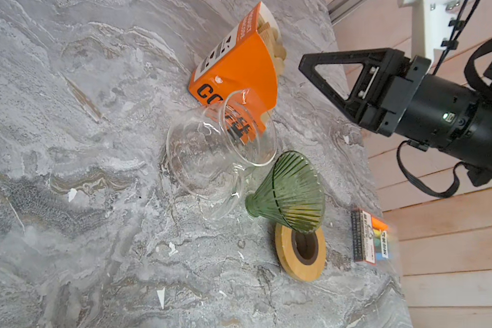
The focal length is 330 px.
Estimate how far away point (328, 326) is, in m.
0.501
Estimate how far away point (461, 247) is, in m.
0.648
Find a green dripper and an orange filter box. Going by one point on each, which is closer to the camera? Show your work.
Green dripper: pixel (297, 199), depth ≈ 43.6 cm
Orange filter box: pixel (241, 64), depth ≈ 37.6 cm
Compare the depths: 37.6 < 43.6
Closer: orange filter box
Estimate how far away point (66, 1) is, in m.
0.354
